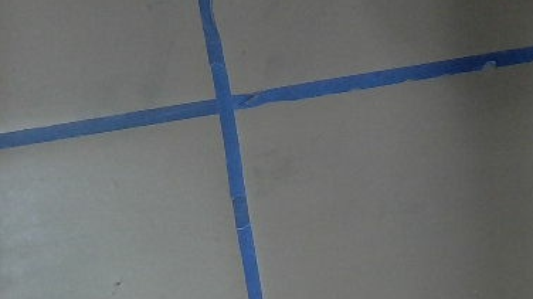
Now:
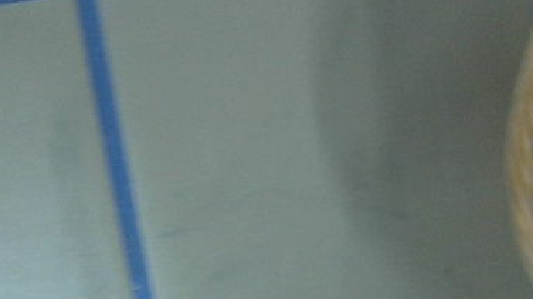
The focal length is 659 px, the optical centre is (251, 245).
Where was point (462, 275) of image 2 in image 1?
out of view
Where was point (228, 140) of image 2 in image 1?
out of view
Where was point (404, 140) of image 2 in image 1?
out of view
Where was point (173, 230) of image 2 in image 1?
out of view
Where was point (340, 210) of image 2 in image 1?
out of view
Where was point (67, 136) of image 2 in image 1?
out of view
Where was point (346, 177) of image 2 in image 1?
out of view
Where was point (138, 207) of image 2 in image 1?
out of view
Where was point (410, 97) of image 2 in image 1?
out of view
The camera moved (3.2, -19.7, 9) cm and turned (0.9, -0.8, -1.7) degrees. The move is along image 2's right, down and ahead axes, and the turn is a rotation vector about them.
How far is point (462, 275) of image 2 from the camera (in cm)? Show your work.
Match in image 1: out of view, so can't triangulate
Depth ≈ 32.3 cm
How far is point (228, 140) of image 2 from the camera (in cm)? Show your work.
Match in image 1: out of view, so can't triangulate
Depth ≈ 30.6 cm
